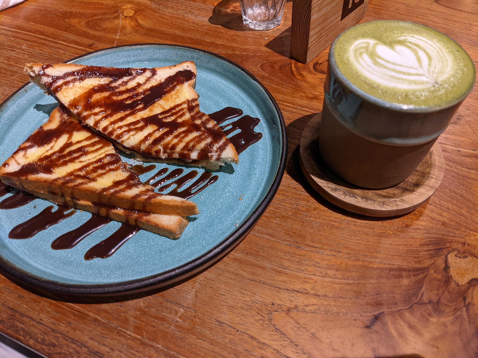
Edge to edge, how wide is the round wooden coaster at (x=365, y=196)? Answer in a sentence.

The width of the round wooden coaster at (x=365, y=196) is 0.081 m.

What's the biggest dimension of the toasted bread triangle at (x=141, y=110)? Answer in a sentence.

In real life, the toasted bread triangle at (x=141, y=110) is about 0.167 m long.

Hey, which is nearer the camera, the toasted bread triangle at (x=141, y=110) or the round wooden coaster at (x=365, y=196)? Answer in a sentence.

Comparing the toasted bread triangle at (x=141, y=110) with the round wooden coaster at (x=365, y=196), the nearer to the camera is the round wooden coaster.

how long is the thing, the matcha latte at (x=404, y=63)
Answer in a sentence.

Tip to tip, the matcha latte at (x=404, y=63) measures about 0.076 m.

Could you estimate how far the matcha latte at (x=404, y=63) is from the camera? Answer in a sentence.

Measured from the camera, the matcha latte at (x=404, y=63) is 0.236 m away.

